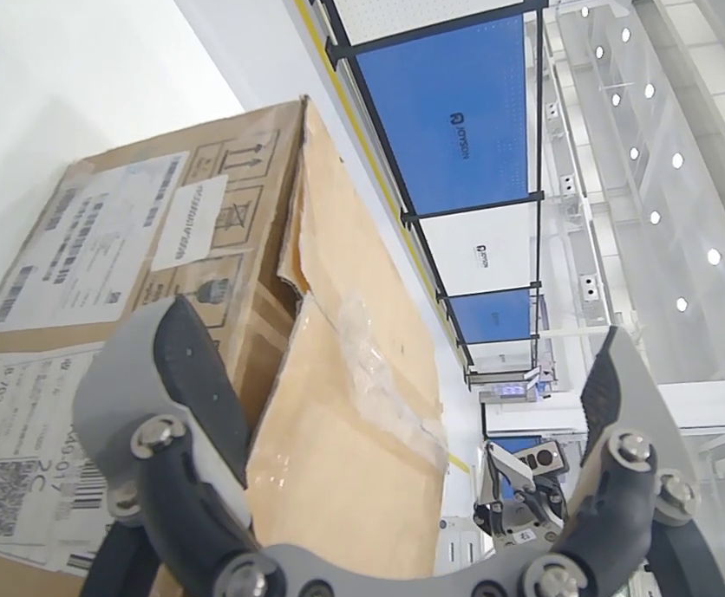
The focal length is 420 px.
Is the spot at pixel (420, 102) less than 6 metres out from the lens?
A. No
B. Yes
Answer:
B.
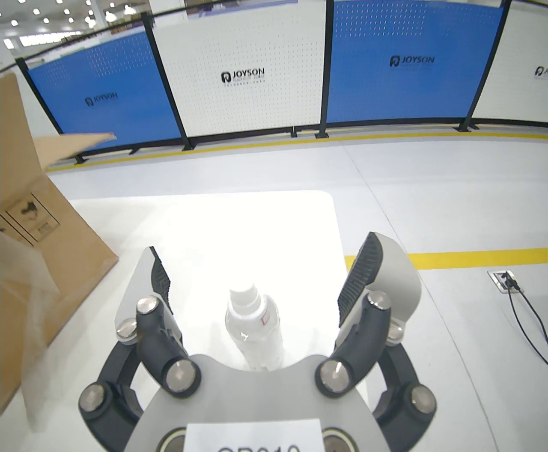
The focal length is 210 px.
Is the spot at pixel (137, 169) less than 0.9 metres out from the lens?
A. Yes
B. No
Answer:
B.
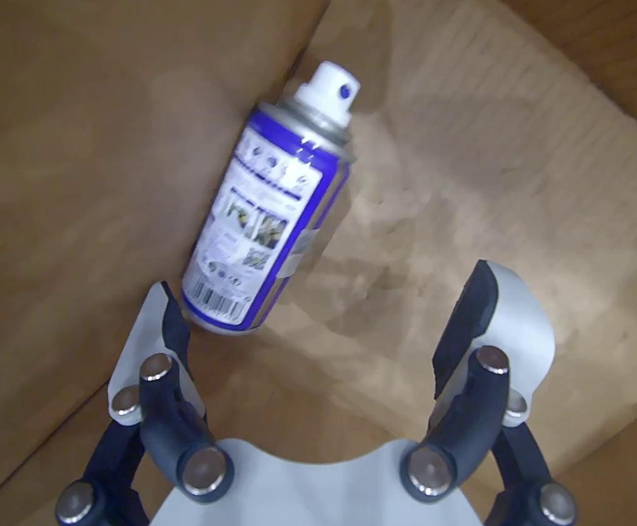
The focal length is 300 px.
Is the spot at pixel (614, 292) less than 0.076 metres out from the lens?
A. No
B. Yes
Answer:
A.
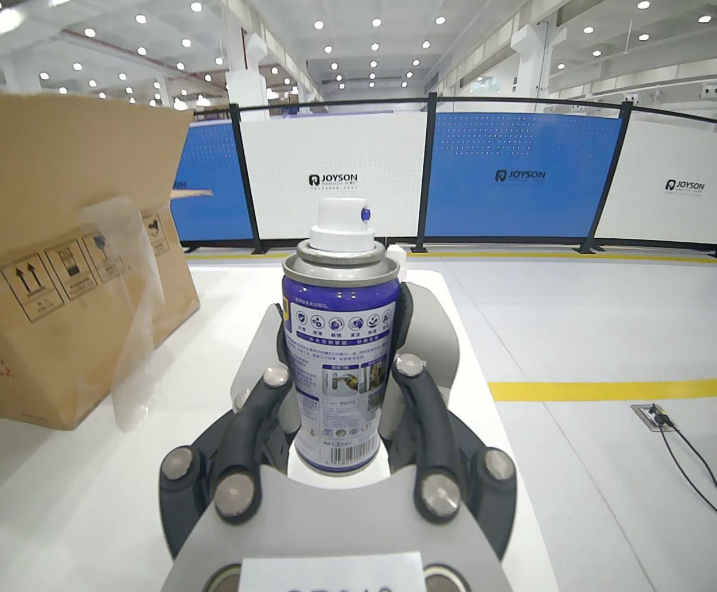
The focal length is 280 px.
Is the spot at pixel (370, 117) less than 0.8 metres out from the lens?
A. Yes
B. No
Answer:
B.
